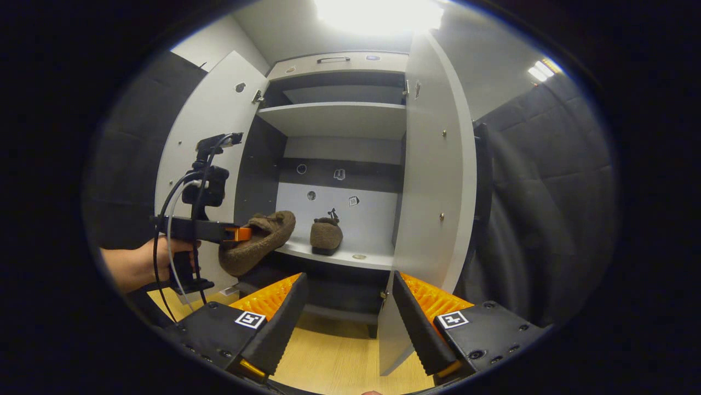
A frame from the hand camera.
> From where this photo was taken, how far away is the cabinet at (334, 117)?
498 millimetres
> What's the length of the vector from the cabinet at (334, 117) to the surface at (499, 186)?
949 millimetres
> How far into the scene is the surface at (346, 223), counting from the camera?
666 millimetres
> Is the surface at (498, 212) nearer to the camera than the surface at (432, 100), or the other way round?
The surface at (432, 100)
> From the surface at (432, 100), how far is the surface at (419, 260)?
246 millimetres
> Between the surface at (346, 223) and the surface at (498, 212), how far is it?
837 millimetres
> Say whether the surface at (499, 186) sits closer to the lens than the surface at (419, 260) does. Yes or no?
No
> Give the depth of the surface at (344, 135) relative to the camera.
644 millimetres
